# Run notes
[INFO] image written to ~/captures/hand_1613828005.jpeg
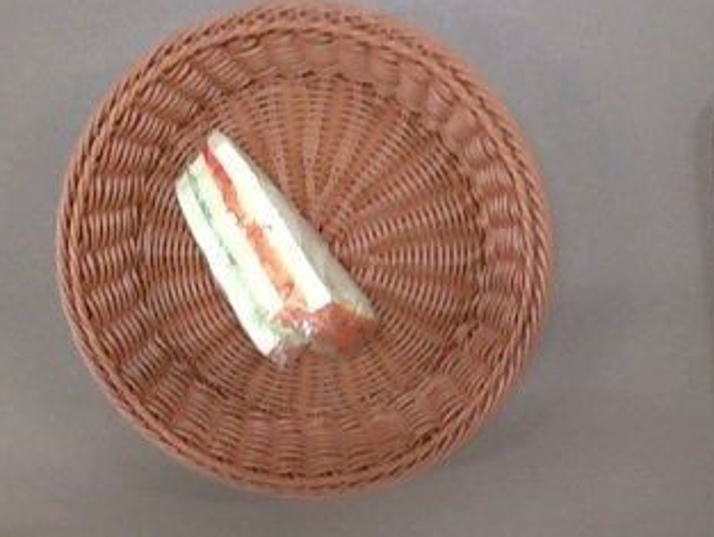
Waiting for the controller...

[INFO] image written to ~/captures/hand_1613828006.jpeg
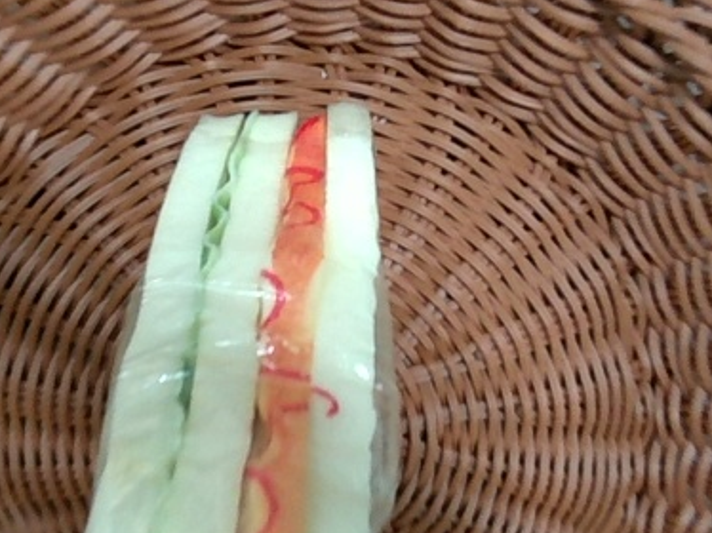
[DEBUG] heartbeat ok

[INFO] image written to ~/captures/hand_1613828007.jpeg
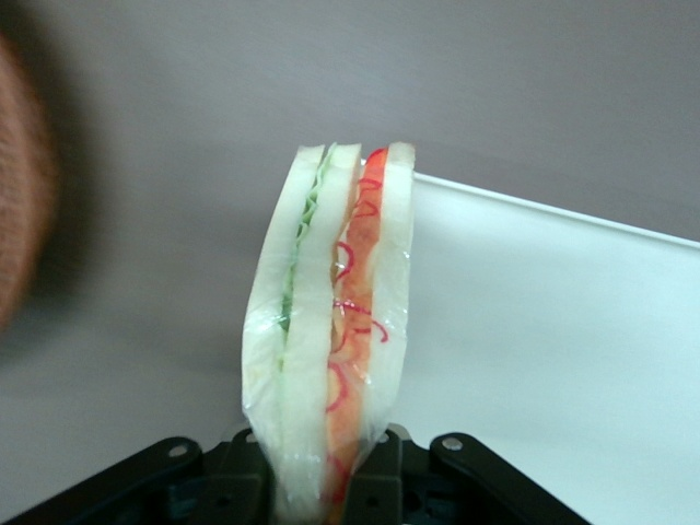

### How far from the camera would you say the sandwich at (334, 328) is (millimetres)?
124 mm.

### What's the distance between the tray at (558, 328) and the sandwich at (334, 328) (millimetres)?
203 mm.

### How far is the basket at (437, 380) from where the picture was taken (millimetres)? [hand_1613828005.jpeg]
569 mm.

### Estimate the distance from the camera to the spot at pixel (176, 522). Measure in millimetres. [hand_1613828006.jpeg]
118 mm.

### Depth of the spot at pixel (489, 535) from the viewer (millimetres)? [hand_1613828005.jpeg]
605 mm.

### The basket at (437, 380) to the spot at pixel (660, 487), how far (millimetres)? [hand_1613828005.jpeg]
181 mm.

